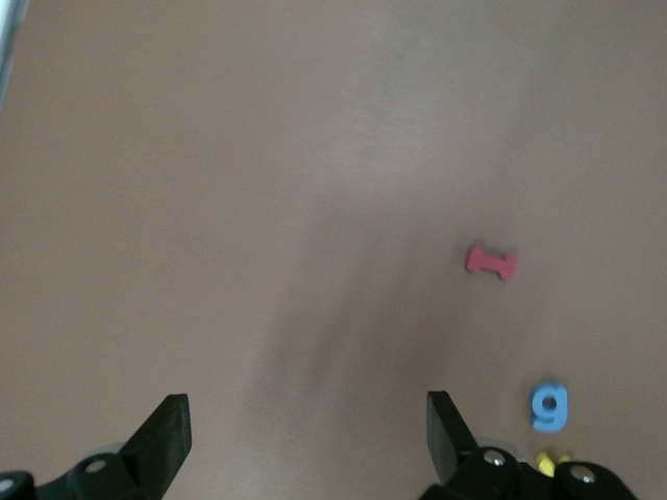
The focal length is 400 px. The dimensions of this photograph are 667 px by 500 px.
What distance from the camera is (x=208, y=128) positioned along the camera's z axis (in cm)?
30.6

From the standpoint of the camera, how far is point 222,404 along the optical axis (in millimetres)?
329

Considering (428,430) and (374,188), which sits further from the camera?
(374,188)

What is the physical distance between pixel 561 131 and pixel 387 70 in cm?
12.7

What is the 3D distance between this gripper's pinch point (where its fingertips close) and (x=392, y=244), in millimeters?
157

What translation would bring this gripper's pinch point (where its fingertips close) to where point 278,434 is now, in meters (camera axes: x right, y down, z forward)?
(-0.036, 0.089, 0.161)

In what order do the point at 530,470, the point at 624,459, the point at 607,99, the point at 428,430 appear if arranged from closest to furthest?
the point at 530,470 < the point at 428,430 < the point at 607,99 < the point at 624,459

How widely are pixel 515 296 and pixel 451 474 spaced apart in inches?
7.97

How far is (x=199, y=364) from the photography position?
0.329 m

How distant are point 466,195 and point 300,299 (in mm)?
144

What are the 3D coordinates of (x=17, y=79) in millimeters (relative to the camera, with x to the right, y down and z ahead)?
(-258, -139, 324)

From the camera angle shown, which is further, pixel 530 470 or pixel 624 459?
pixel 624 459

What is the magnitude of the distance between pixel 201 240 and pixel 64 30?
0.197 metres

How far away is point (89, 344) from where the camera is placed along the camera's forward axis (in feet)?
1.126

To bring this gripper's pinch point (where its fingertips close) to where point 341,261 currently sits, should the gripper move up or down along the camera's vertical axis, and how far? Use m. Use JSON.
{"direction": "up", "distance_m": 0.052}

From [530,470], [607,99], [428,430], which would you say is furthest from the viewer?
[607,99]

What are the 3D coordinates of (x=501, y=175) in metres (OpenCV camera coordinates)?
(0.116, -0.053, 0.281)

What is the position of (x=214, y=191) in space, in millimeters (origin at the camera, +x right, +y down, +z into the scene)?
(-94, -47, 311)

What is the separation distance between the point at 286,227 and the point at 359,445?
180 millimetres

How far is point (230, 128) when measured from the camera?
0.304 metres

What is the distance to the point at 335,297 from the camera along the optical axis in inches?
12.08

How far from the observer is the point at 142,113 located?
313 millimetres

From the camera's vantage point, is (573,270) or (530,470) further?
(573,270)

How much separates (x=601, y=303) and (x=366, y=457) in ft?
0.687

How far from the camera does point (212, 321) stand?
0.323 meters

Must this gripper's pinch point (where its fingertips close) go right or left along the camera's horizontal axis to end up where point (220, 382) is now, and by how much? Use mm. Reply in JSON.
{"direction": "left", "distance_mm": 83}

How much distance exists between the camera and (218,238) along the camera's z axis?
12.40 inches
